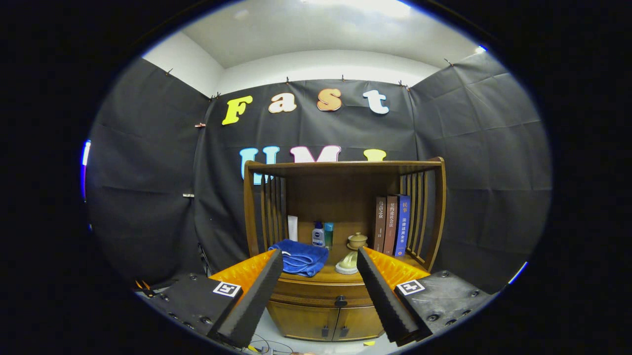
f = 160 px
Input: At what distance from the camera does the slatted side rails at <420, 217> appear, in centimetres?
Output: About 48.5 centimetres.
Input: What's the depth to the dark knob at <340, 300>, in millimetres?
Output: It's about 357 millimetres away.
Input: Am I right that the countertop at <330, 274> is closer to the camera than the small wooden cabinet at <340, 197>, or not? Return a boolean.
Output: true
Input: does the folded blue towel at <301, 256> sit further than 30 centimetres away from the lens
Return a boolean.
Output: true
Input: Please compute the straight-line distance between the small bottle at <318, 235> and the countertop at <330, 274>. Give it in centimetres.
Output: Just about 26.3 centimetres.
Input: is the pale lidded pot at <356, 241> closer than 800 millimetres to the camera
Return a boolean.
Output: true
